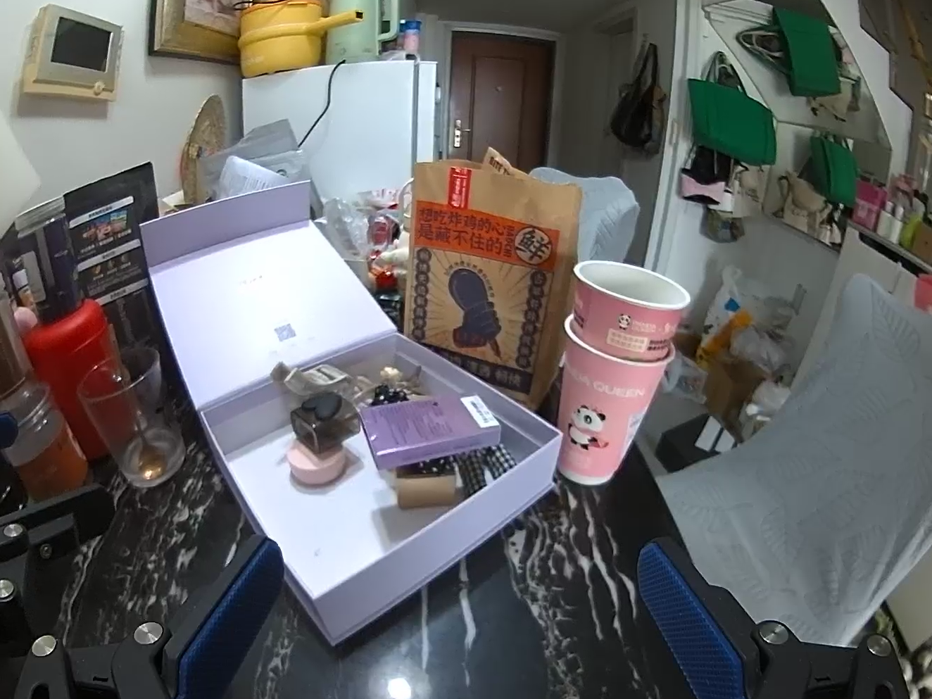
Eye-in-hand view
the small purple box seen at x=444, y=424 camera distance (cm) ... 30.0
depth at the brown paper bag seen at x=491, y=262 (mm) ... 374
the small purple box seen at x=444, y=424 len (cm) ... 9.0
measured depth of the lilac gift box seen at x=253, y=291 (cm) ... 41.5
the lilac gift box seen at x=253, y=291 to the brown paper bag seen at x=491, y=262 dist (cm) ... 25.4
